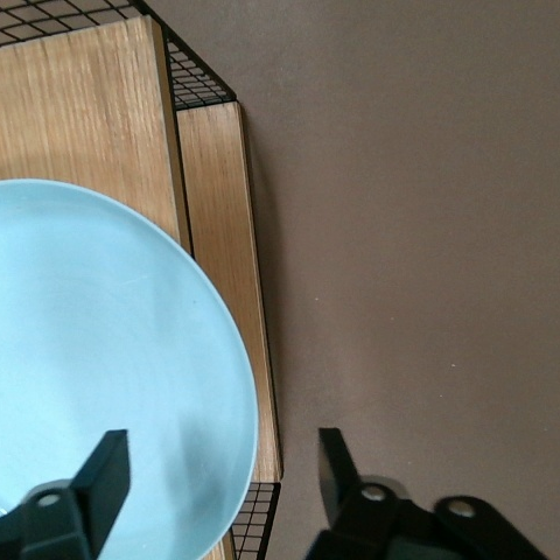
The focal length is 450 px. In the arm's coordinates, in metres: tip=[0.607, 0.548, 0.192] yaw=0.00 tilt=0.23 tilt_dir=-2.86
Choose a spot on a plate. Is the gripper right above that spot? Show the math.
Plate: pixel (48, 321)
Going straight down, the gripper lands at: (234, 424)
Gap right in the image ≈ -0.081 m
Gap up in the image ≈ 0.038 m
Image right, in the arm's axes = (cos(yaw), sin(yaw)) = (cos(0.00), sin(0.00)) = (1.000, 0.000)
Image up, in the arm's axes = (-sin(yaw), cos(yaw)) = (0.000, 1.000)
Move = gap right * image right + gap up * image up = -0.081 * (1.000, 0.000) + 0.038 * (0.000, 1.000) = (-0.081, 0.038) m
Target = tip + move = (0.607, 0.548) + (-0.081, 0.038) = (0.526, 0.586) m
Distance to move = sqrt((-0.081)^2 + 0.038^2) = 0.089 m
Lined up (within 0.02 m)? 0.089 >= 0.02, so no
